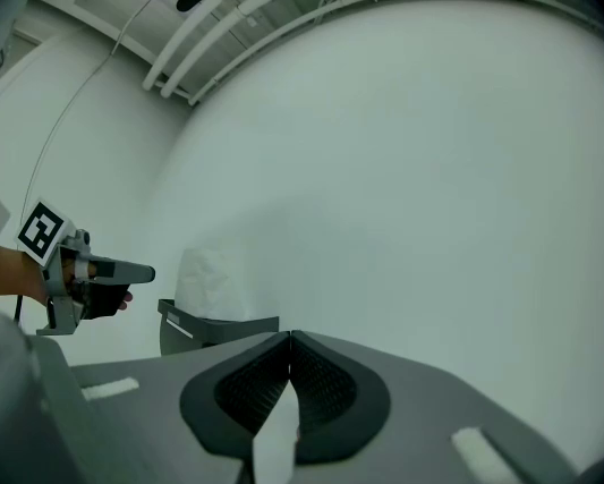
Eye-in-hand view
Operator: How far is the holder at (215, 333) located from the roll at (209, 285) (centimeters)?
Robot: 11.7
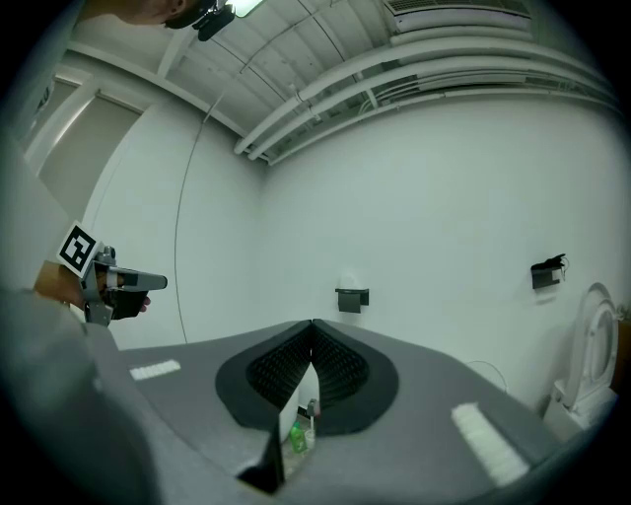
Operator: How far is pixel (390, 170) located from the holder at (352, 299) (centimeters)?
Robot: 101.4
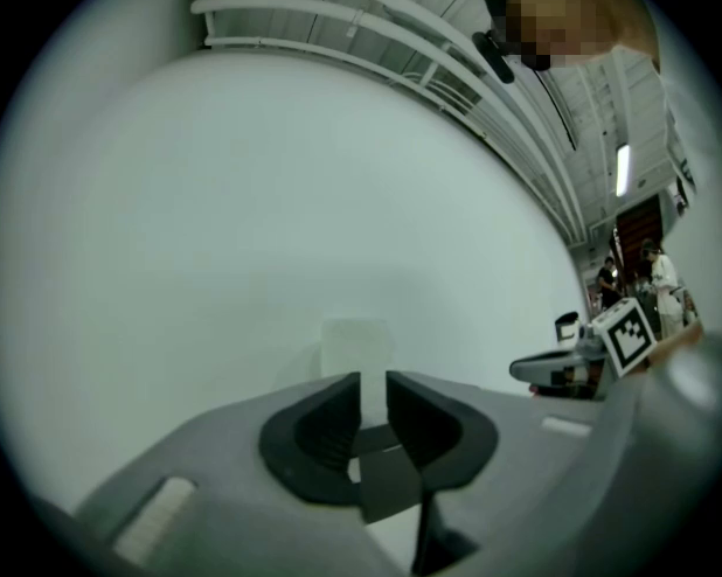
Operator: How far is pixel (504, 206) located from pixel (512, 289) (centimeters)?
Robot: 55.1
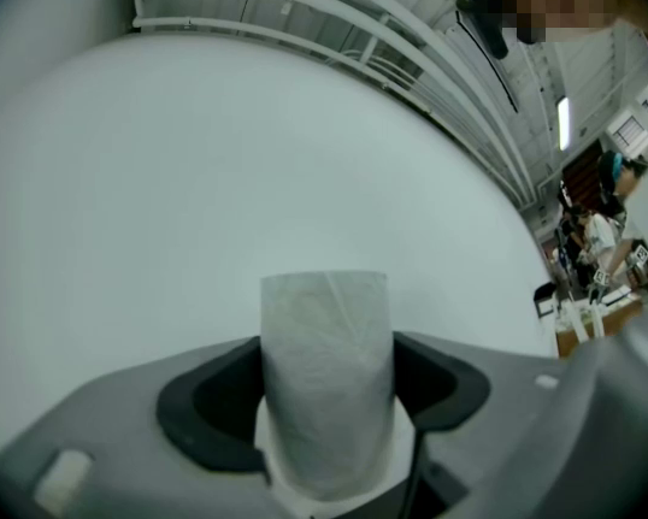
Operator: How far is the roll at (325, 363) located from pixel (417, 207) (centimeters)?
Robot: 43.4
